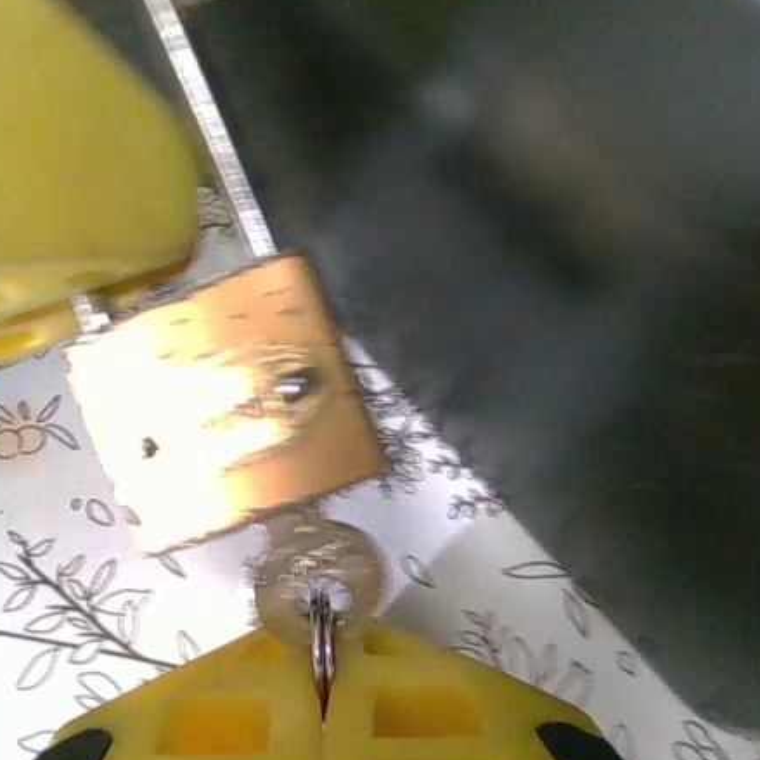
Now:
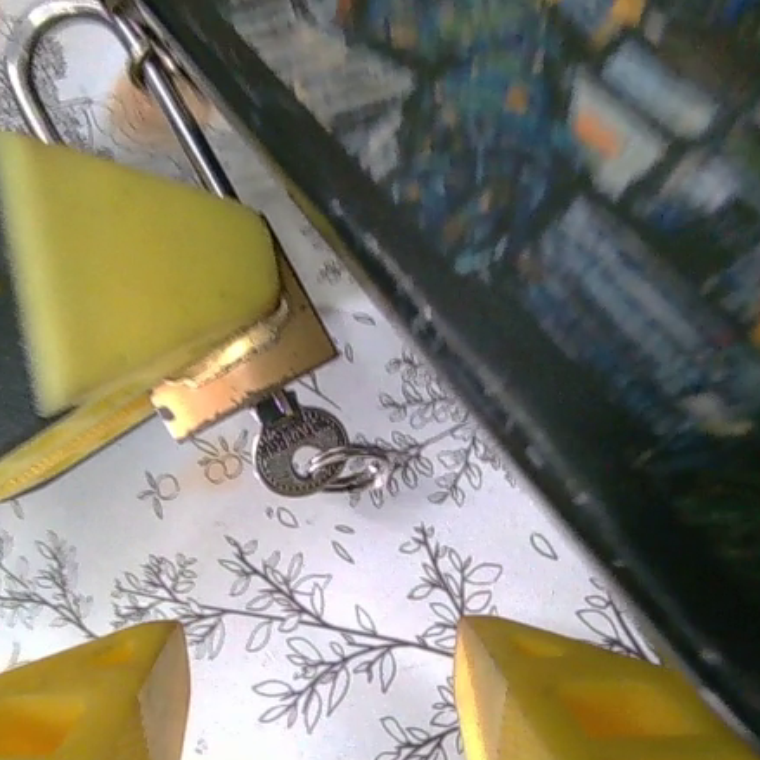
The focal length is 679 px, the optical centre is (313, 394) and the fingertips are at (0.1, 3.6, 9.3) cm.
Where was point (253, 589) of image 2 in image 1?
[39, 604]
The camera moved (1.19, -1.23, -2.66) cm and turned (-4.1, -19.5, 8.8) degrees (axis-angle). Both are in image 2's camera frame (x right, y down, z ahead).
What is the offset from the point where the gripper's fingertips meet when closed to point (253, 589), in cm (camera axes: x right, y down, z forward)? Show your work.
Match in image 1: (39, 604)
Lens distortion: small
With the camera's turn undone = (39, 604) rotated by (4.1, 19.5, -8.8) degrees = (314, 559)
Shift in x = 314 - 253 = 61 px
Pixels from centre = 314 - 313 = 1 px
Depth = (focal length * move right - pixels from centre * move ahead) / shift = (679 * 1.19 - 1 * (-2.66)) / 61 = (808.01 - (-2.66)) / 61 = 810.67 / 61 = 13.3 cm
Right of the camera = (x - centre x) * depth / focal length = (253 - 313) * 13.3 / 679 = -1.2 cm
Down from the camera = (y - centre y) * depth / focal length = (589 - 394) * 13.3 / 679 = 3.8 cm
Offset = (right, down, depth) - fingertips = (-1.2, 3.8, 13.3) - (0.1, 3.6, 9.3) = (-1.3, 0.2, 4.0) cm
Would the fingertips close on that exact spot? no
